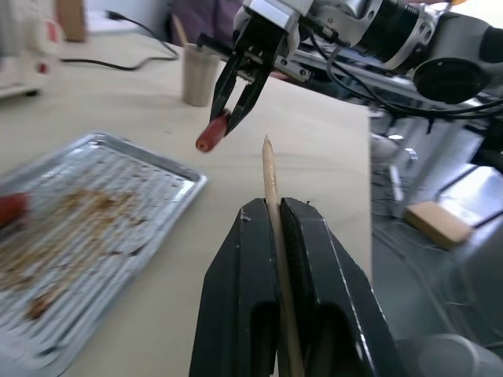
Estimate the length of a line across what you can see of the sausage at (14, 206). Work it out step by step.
Real size ≈ 1.9 cm
Opposite edges: (14, 194), (14, 220)
Size in the image = 220 − 194 = 26 px
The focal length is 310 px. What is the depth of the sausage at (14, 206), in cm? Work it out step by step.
Depth = focal length × real size ÷ size in the image = 310 × 1.9 ÷ 26 = 22.7 cm
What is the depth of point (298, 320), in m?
0.066
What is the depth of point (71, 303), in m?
0.186
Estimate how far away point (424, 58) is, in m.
0.299
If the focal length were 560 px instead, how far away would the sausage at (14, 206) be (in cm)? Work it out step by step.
Depth = focal length × real size ÷ size in the image = 560 × 1.9 ÷ 26 = 40.9 cm
